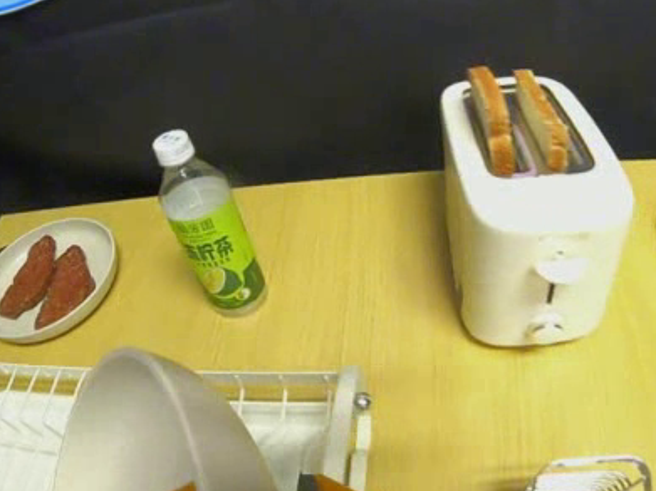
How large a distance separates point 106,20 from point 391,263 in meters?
0.456

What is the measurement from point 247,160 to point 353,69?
201 mm

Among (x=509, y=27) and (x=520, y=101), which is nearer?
(x=520, y=101)

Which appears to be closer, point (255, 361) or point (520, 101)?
point (520, 101)

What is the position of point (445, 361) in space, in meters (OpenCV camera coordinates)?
(0.103, 0.113, 0.458)

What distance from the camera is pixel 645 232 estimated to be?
0.524m

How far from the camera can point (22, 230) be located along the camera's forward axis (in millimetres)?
717

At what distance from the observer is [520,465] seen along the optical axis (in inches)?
14.44

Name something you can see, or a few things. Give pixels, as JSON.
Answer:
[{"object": "plate", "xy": [173, 463]}]

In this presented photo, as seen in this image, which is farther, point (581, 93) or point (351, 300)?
point (581, 93)

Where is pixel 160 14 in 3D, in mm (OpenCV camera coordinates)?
(-185, -307, 557)

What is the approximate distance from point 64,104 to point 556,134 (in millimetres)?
587

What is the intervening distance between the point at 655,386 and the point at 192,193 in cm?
42.7

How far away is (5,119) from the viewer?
2.134 ft

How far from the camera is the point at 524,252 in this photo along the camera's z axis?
0.356 meters

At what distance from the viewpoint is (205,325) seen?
527 millimetres

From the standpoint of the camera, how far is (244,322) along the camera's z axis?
1.721 ft

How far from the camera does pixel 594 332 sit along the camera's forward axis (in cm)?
44.7
